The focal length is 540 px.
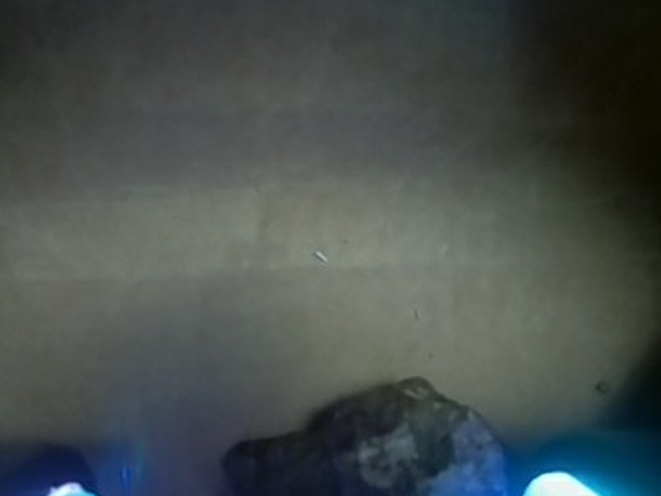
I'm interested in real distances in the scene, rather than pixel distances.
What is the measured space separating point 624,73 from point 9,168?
84 mm

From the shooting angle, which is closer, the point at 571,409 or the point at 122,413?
the point at 122,413

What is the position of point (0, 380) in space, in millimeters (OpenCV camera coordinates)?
(-41, 16, 63)

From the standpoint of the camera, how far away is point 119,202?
0.068 meters

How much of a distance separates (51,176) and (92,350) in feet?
0.074

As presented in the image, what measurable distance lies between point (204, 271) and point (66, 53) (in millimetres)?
31

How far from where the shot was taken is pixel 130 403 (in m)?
0.068

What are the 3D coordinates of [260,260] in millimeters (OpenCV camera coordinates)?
(-10, 2, 75)

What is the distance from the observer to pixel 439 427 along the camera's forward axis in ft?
0.249

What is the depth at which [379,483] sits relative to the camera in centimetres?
7.1

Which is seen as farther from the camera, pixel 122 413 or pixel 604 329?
pixel 604 329

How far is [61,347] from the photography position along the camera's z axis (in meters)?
0.066

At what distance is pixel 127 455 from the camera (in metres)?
0.067

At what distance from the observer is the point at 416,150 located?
0.260 feet

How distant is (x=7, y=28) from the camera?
0.183 feet

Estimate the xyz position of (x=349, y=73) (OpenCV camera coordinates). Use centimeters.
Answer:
(0.2, -2.2, 7.1)

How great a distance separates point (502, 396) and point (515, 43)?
2.02 inches

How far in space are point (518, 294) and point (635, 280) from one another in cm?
2.3

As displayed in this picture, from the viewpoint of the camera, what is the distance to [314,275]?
0.077 m

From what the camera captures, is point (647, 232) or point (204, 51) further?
point (647, 232)
